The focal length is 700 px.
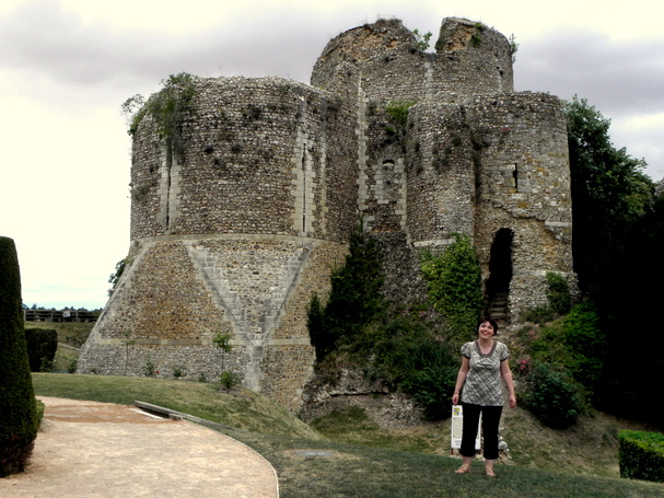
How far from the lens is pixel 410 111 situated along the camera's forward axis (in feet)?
76.6

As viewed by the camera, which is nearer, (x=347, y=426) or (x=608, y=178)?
(x=347, y=426)

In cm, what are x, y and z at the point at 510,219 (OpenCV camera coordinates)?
(561, -93, 2220)

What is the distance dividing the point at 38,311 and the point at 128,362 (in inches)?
803

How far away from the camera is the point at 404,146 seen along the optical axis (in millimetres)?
23515

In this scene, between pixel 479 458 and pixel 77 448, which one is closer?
pixel 77 448

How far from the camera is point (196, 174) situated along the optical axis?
20.8 m

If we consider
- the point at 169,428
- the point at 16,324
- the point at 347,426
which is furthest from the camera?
the point at 347,426

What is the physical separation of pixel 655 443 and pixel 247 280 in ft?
38.3

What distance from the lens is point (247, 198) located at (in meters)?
20.6

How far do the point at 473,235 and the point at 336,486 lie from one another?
15605 mm

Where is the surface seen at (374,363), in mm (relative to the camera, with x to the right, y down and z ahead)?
(1252, 3372, 20618)

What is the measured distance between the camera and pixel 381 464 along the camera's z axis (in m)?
8.90

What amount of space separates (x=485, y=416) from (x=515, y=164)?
15.4 m

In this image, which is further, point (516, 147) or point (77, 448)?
point (516, 147)

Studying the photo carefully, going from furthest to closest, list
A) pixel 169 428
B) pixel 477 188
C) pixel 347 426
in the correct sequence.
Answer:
pixel 477 188 → pixel 347 426 → pixel 169 428

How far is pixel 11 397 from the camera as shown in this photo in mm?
7839

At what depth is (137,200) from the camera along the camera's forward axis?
22055 millimetres

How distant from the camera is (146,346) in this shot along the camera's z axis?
66.8ft

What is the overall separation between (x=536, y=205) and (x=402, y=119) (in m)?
5.27

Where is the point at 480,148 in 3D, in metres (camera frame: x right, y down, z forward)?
(4.77, -3.23, 22.66)

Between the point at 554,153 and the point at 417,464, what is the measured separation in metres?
15.9

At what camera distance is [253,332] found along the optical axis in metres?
19.5
